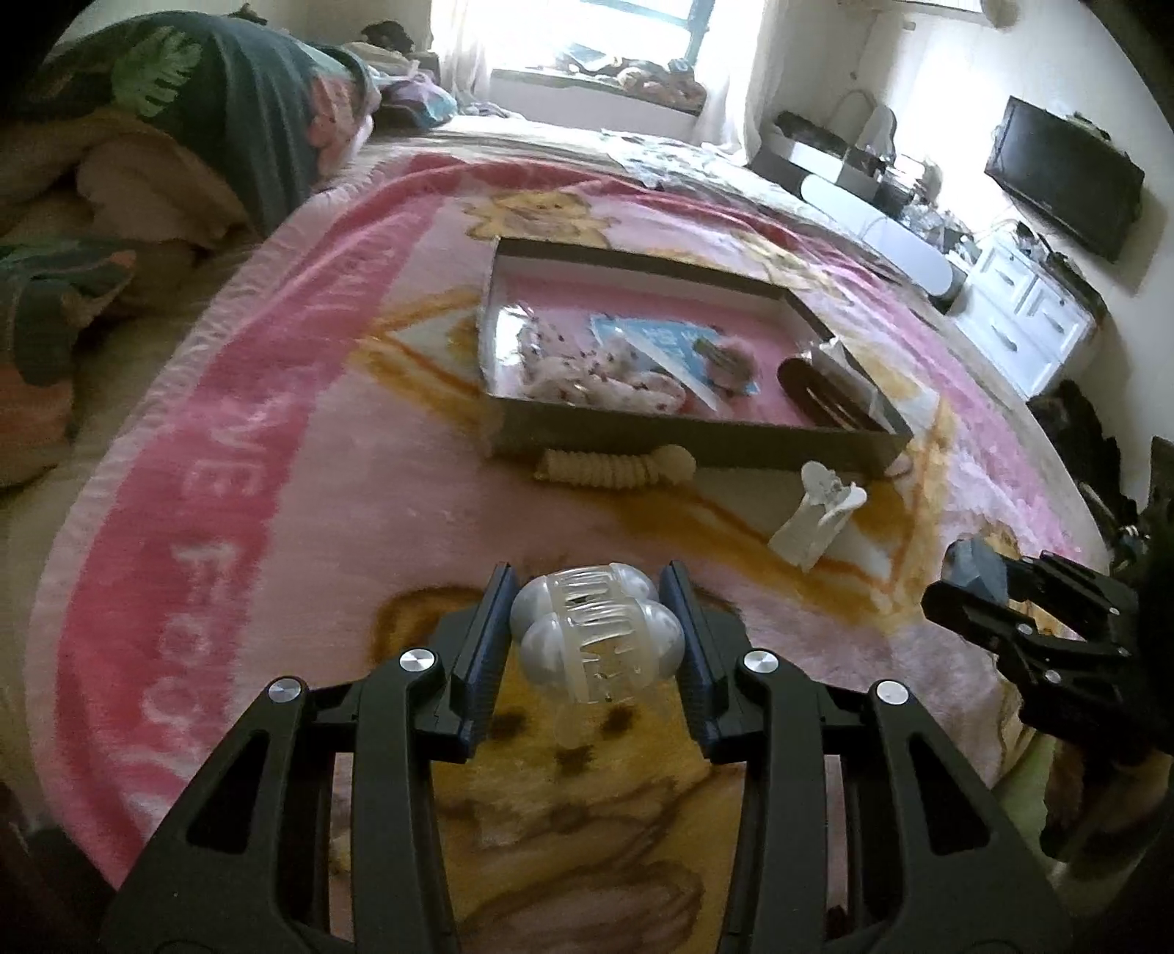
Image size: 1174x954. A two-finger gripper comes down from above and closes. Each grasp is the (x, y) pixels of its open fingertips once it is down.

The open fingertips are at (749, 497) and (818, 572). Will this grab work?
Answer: No

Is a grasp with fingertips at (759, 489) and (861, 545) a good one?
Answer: Yes

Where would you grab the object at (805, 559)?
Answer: [[768, 483], [846, 553]]

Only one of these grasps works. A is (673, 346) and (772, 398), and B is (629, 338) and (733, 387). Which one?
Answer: A

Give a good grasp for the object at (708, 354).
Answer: [[678, 357], [758, 394]]

